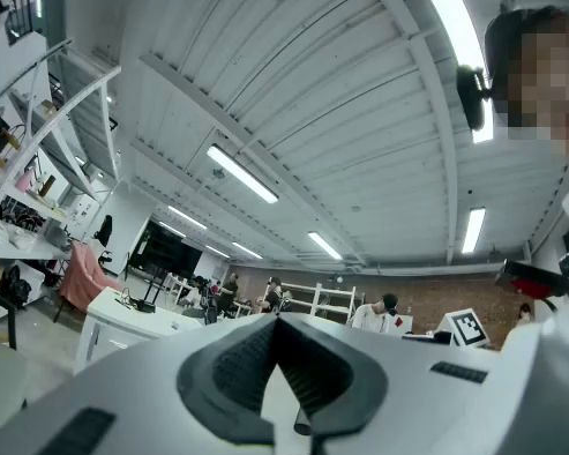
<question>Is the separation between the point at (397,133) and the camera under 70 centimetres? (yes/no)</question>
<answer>no</answer>
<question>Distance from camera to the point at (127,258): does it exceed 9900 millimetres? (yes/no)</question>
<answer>no</answer>
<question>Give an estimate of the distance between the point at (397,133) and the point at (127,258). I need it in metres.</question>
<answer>approx. 6.938 metres</answer>
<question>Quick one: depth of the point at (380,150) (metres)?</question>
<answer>approx. 1.718 metres</answer>
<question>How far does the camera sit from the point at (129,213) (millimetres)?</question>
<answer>approx. 4319 millimetres</answer>
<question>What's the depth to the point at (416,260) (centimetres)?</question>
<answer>approx. 370.3 centimetres</answer>
